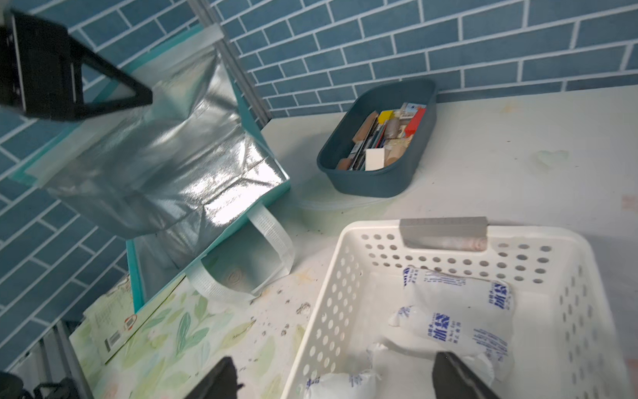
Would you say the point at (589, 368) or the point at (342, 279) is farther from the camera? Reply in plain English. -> My answer is the point at (342, 279).
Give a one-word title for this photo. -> Tabletop
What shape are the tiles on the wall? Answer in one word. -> Rectangular
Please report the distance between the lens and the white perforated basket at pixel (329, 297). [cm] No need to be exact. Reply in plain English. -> 26 cm or so.
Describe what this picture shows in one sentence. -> A silver-lined bag is tilted over a table beside a white perforated basket holding white packs with blue print, with a dark blue-grey bin of small items near a blue tiled wall.
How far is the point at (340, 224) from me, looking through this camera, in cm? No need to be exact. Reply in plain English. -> Approximately 43 cm.
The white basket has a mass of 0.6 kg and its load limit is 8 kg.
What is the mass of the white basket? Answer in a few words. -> 0.6 kg
